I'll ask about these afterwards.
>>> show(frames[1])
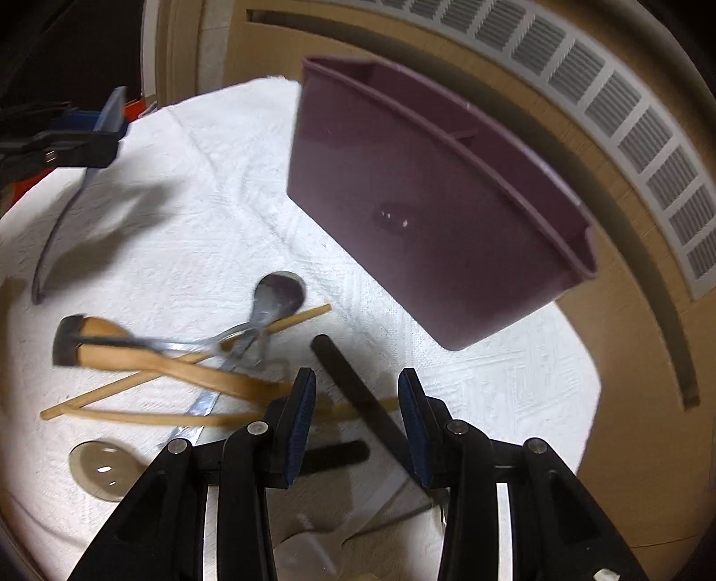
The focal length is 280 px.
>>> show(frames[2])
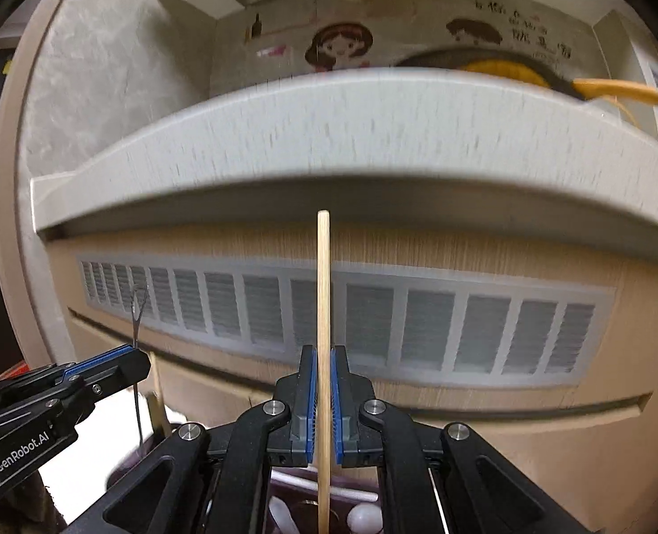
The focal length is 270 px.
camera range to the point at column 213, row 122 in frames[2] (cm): 14.0
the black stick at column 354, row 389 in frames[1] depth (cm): 14.0
